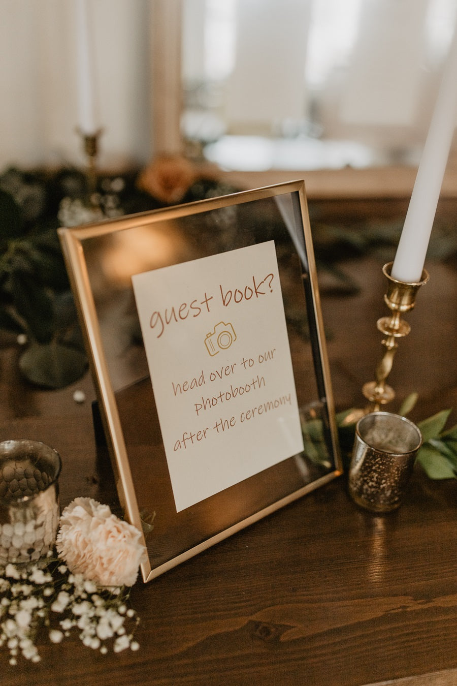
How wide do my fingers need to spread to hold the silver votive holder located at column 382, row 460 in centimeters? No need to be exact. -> 5 centimeters
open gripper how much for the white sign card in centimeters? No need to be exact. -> 10 centimeters
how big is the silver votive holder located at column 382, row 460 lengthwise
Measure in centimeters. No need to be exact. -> 8 centimeters
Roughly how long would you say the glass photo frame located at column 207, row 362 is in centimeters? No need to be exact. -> 24 centimeters
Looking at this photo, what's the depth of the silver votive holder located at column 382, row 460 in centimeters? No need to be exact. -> 60 centimeters
